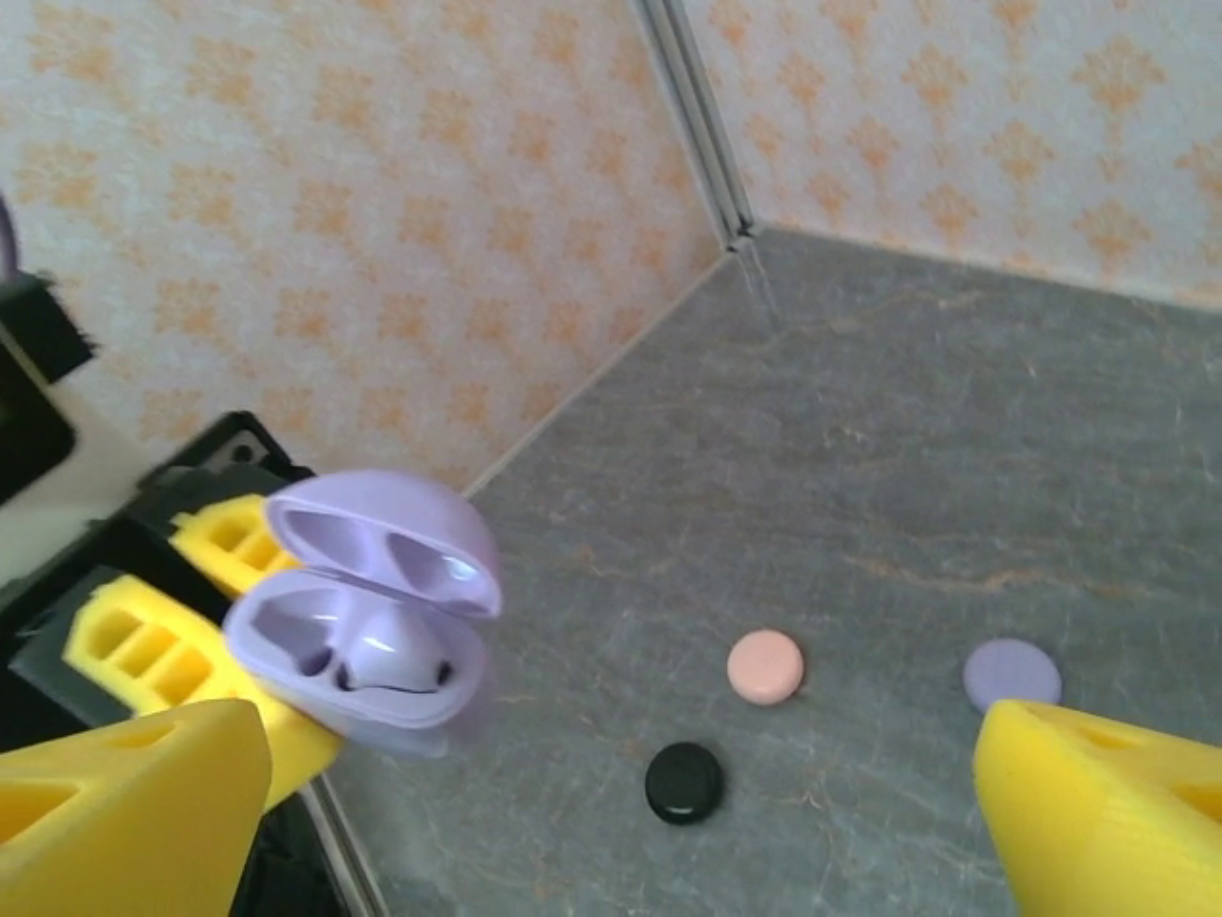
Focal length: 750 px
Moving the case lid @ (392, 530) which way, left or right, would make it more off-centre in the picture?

Left.

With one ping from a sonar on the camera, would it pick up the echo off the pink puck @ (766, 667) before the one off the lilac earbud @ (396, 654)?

No.

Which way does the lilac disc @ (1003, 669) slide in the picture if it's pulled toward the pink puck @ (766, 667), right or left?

Left.

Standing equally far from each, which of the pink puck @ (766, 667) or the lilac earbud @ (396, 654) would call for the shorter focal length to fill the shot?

The pink puck.

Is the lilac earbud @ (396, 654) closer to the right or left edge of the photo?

Left.

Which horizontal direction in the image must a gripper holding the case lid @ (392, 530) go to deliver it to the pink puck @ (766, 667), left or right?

Right.

